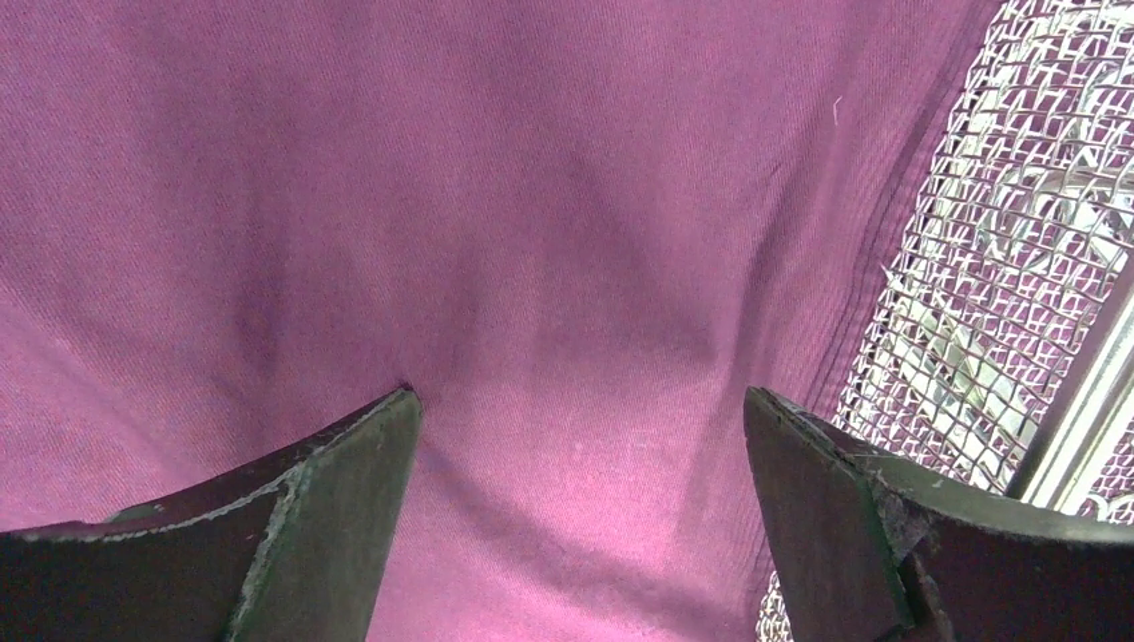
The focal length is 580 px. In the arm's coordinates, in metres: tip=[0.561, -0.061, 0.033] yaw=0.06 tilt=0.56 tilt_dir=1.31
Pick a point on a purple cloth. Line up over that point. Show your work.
Purple cloth: at (540, 206)
Going straight down, the gripper lands at: (569, 380)
Offset right in the image ≈ -0.007 m
Offset up in the image ≈ 0.048 m
Image right, in the arm's axes = (cos(yaw), sin(yaw)) = (cos(0.06), sin(0.06)) = (0.998, 0.060)
Image up, in the arm's axes = (-sin(yaw), cos(yaw)) = (-0.060, 0.998)
Move = offset right × image right + offset up × image up = -0.007 × (0.998, 0.060) + 0.048 × (-0.060, 0.998) = (-0.010, 0.047) m
New position = tip + move = (0.561, -0.061) + (-0.010, 0.047) = (0.551, -0.014) m
Length of the move = √((-0.010)² + 0.047²) = 0.048 m
Lined up before the move (within 0.02 m)? 0.048 ≥ 0.02, so no
